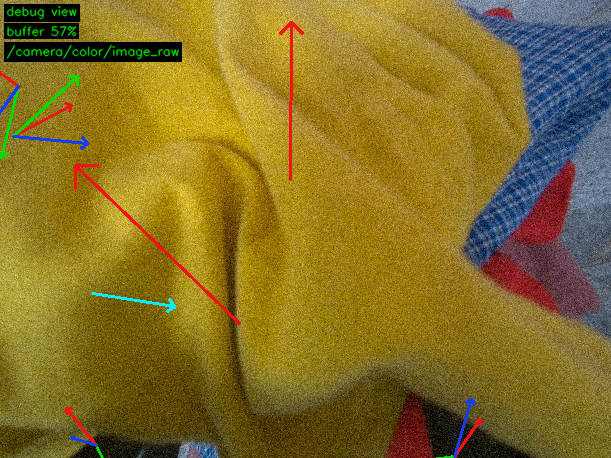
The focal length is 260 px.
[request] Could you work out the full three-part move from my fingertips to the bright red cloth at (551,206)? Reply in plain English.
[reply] Your fingertips get to the bright red cloth at (551,206) if you move the hand 121 millimetres to the right, 39 millimetres up and 52 millimetres forward.
